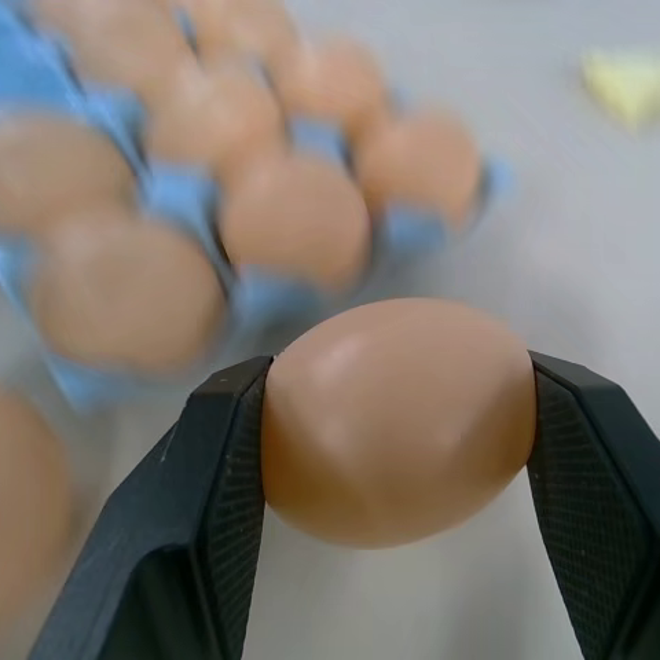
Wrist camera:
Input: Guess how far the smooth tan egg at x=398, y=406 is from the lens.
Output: The camera is 3.2 in from the smooth tan egg at x=398, y=406.
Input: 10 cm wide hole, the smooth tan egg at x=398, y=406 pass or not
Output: yep
